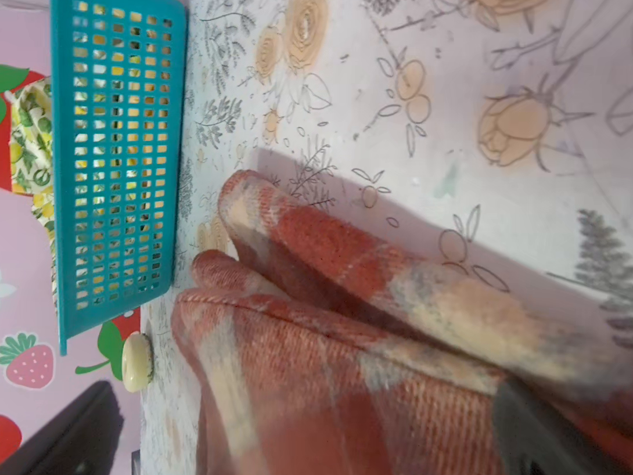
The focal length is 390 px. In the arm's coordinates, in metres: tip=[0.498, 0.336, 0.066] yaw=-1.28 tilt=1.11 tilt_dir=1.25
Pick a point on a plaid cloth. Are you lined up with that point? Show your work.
Plaid cloth: pixel (351, 352)
Spot straight below the gripper: (390, 378)
Offset right in the picture ≈ -0.014 m
Offset up in the picture ≈ 0.003 m
Picture right, in the arm's axes = (cos(yaw), sin(yaw)) = (cos(-1.28), sin(-1.28)) = (0.287, -0.958)
Picture up, in the arm's axes = (-sin(yaw), cos(yaw)) = (0.958, 0.287)
Move = offset right * picture right + offset up * picture up = -0.014 * (0.287, -0.958) + 0.003 * (0.958, 0.287) = (-0.001, 0.014) m
New position = tip + move = (0.498, 0.336) + (-0.001, 0.014) = (0.497, 0.350) m
Length of the move = sqrt((-0.001)^2 + 0.014^2) = 0.014 m
Lined up (within 0.02 m)? 0.014 < 0.02, so yes
